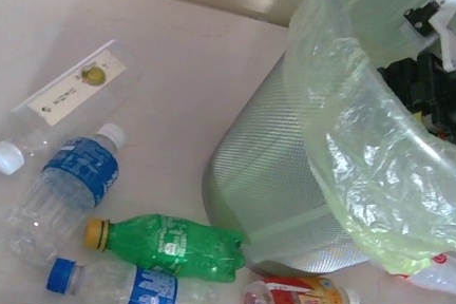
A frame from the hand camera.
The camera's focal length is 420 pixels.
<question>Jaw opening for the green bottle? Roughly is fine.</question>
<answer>5 cm</answer>
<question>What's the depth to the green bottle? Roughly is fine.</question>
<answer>40 cm</answer>
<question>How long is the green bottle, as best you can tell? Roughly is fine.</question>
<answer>16 cm</answer>
